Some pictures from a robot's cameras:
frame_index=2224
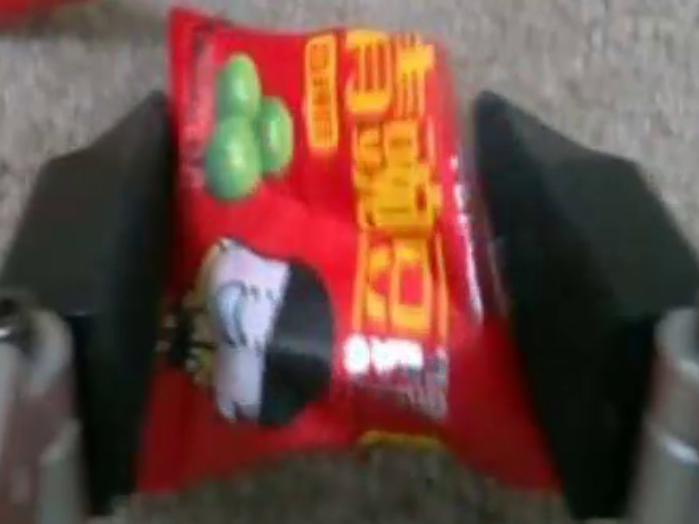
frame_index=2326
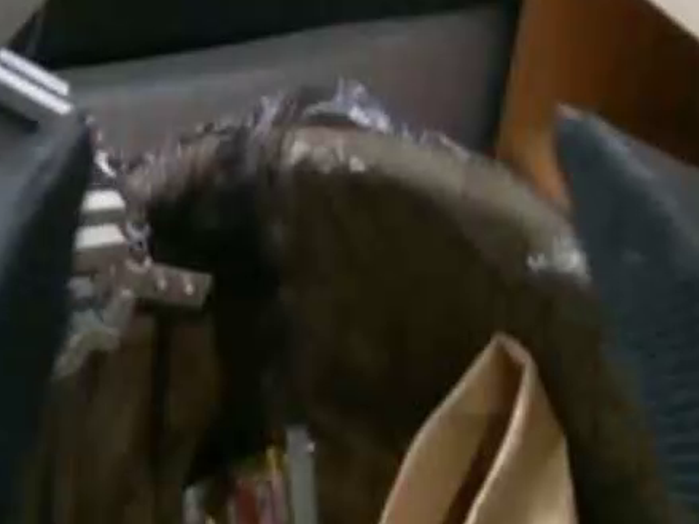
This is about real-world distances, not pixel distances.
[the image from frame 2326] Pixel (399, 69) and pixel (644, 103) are 34.5 centimeters apart.
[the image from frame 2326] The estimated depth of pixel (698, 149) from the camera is 98.9 centimeters.
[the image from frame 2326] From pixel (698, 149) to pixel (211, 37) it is 60.6 centimeters.
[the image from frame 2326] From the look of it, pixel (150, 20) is 71.6 centimeters from the camera.
